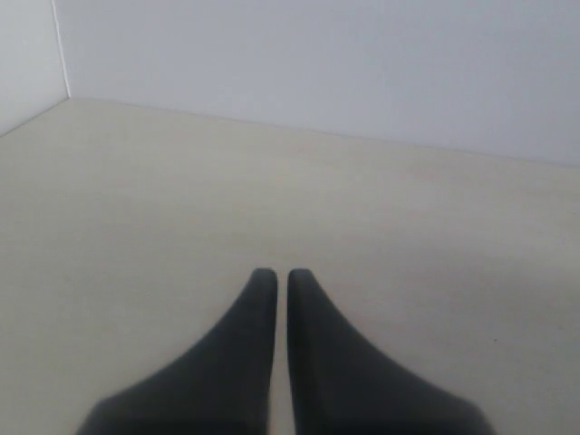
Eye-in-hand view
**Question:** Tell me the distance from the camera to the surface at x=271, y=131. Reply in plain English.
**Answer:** Along the camera's viewing axis, the surface at x=271, y=131 is 68.2 cm out.

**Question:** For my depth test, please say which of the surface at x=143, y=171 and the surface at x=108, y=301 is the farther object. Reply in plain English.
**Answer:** Of the surface at x=143, y=171 and the surface at x=108, y=301, the one farther from the camera is the surface at x=143, y=171.

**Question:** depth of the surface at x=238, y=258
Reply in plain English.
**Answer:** From where the picture was taken, the surface at x=238, y=258 is about 42.1 cm away.

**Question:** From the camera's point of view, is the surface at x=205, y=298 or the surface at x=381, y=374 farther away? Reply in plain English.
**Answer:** Of the two, the surface at x=381, y=374 and the surface at x=205, y=298, the farther is the surface at x=205, y=298.

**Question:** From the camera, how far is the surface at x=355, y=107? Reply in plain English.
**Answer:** The surface at x=355, y=107 has a depth from the camera of 67.4 cm.

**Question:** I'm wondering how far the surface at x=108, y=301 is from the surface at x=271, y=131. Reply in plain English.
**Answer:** The Euclidean distance from the surface at x=271, y=131 to the surface at x=108, y=301 measures 38.5 cm.

